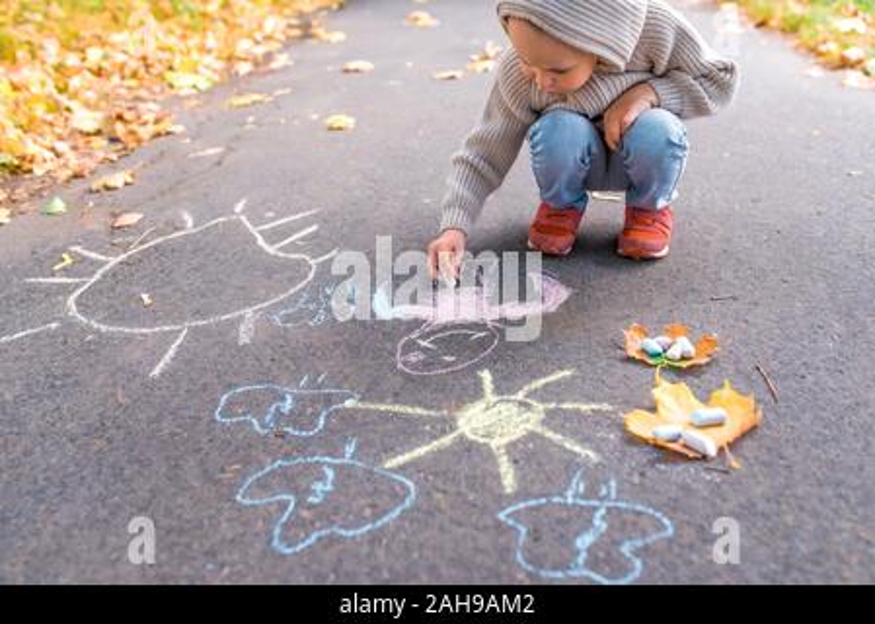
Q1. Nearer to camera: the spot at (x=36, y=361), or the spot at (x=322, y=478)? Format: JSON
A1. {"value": "spot at (x=322, y=478)"}

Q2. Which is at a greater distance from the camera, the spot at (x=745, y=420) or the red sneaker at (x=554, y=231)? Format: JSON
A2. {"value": "red sneaker at (x=554, y=231)"}

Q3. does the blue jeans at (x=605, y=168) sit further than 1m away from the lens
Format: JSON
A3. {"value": true}

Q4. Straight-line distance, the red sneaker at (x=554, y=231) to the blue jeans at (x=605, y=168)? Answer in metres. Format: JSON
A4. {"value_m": 0.12}

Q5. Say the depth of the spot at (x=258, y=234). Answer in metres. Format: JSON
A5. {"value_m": 2.01}

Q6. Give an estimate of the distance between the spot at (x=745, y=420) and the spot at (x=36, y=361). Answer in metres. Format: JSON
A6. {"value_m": 0.94}

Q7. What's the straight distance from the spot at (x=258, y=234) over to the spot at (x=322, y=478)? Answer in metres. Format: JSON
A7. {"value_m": 0.69}

